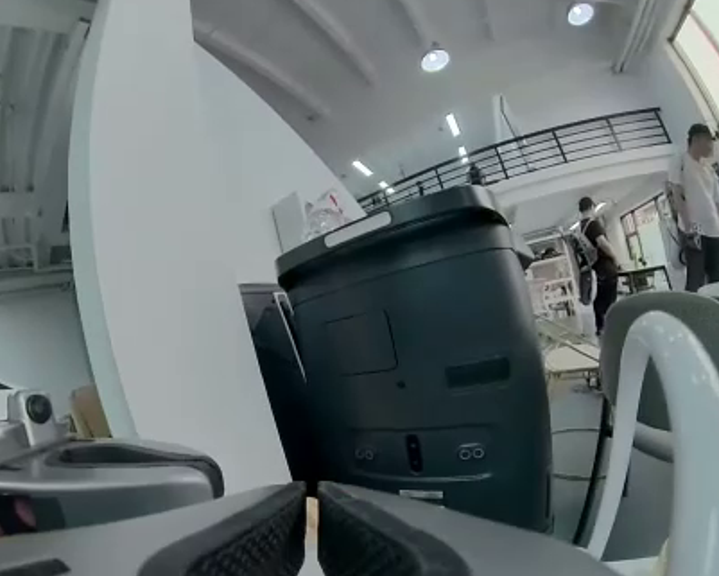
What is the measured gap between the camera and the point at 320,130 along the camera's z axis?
6073 millimetres

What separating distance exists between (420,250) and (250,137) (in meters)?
2.285

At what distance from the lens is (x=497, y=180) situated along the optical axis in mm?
5022

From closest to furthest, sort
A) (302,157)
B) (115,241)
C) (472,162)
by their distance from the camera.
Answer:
(115,241)
(302,157)
(472,162)

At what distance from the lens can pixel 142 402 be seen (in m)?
0.257

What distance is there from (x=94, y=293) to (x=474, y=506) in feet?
2.568

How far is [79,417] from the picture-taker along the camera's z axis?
746mm

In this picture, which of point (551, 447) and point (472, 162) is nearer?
point (551, 447)

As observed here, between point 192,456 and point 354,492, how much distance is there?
0.071m

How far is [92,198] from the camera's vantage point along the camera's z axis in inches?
10.63

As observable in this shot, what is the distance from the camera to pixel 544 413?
465mm

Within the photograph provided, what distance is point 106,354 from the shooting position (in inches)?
10.23

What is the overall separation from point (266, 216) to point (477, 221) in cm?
183.9

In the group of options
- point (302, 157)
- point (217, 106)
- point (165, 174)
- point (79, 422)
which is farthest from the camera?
point (302, 157)

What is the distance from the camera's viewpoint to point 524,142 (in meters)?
4.875

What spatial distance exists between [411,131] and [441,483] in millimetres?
6410

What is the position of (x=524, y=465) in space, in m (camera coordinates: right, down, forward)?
(0.340, 0.325, 0.430)

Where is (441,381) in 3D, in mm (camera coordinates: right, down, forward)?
(159, 169, 486)

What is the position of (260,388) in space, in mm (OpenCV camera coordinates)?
(-175, 177, 438)

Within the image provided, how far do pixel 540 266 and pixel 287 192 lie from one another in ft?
14.458

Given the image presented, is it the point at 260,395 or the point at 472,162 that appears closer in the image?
the point at 260,395

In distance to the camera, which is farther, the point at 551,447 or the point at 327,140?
the point at 327,140

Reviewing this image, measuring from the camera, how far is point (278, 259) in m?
0.566
